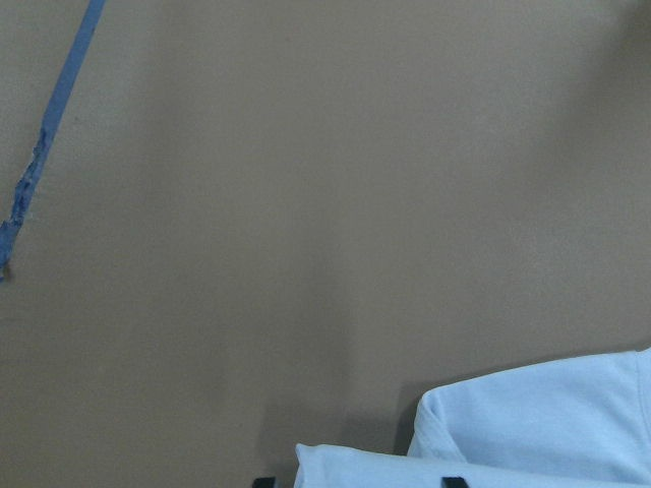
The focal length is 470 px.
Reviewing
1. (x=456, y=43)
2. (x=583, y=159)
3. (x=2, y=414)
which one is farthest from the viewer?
(x=456, y=43)

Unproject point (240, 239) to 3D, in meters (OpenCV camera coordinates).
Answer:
(-0.045, -0.004, 0.248)

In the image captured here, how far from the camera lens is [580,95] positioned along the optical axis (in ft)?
0.946

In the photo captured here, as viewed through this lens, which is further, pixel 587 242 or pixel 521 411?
pixel 587 242

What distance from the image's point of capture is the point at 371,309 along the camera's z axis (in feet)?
0.786

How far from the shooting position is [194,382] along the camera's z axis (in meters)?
0.224

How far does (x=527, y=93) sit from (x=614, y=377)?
16.8 centimetres

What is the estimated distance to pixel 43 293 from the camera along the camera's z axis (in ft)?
0.768

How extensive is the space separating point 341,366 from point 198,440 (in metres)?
0.073

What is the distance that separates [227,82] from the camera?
10.98 inches

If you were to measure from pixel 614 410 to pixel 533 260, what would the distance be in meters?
0.081

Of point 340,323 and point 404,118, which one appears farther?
point 404,118

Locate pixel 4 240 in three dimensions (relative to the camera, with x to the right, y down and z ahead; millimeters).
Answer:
(-164, -3, 241)

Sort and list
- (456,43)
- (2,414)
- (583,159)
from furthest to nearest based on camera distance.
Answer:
(456,43) → (583,159) → (2,414)

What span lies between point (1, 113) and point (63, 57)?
4.8 centimetres

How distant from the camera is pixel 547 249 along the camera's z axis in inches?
10.01

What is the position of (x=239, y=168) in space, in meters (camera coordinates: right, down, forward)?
(-0.048, -0.043, 0.261)

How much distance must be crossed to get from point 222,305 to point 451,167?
0.482 ft

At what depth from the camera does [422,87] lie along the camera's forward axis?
285 mm

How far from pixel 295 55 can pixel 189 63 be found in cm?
6.3

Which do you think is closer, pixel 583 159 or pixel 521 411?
pixel 521 411

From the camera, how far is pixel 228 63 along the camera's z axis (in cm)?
28.3

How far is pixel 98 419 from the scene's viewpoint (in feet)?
0.710
